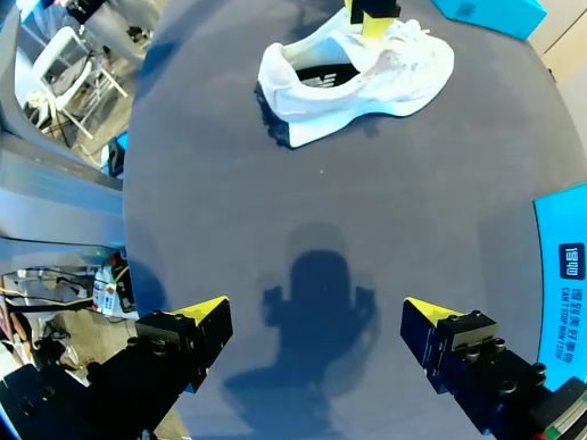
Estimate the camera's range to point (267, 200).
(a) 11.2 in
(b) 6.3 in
(a) 11.2 in
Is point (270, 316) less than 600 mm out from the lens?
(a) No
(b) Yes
(b) Yes
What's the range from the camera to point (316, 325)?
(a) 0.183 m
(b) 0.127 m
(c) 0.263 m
(c) 0.263 m
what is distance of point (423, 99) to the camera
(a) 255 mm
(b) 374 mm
(a) 255 mm
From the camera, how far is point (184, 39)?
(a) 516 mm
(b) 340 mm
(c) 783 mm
(b) 340 mm
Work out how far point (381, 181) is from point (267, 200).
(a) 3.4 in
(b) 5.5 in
(b) 5.5 in
